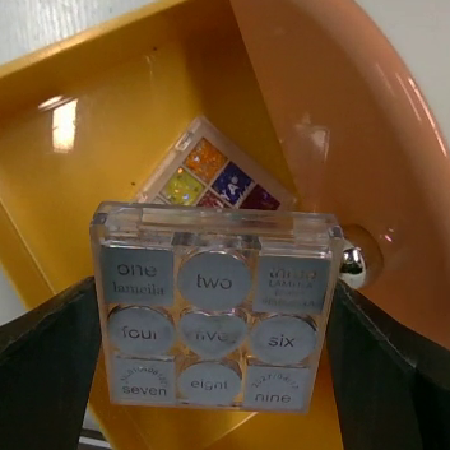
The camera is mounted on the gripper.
Prompt: How far must I translate sideways so my jaws align with the small colourful palette @ (212, 177)?
Response: left by 0.6 cm

Prompt: Say how far the tool tip is from the square grey-white palette @ (212, 330).
Response: 1.5 cm

Prompt: Tell me how much farther the gripper must advance to line up with the small colourful palette @ (212, 177).
Options: 10.3 cm | 4.9 cm
Response: 10.3 cm

